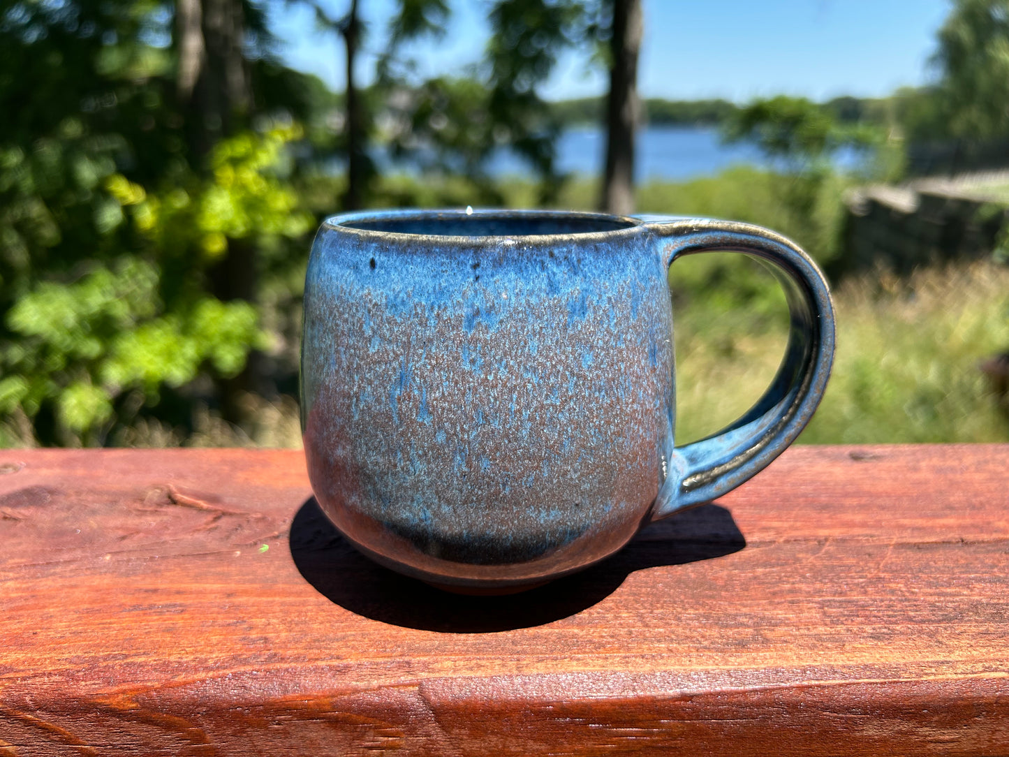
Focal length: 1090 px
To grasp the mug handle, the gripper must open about 47 millimetres.
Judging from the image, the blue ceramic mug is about 114 millimetres long.
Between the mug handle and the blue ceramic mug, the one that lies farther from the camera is the mug handle.
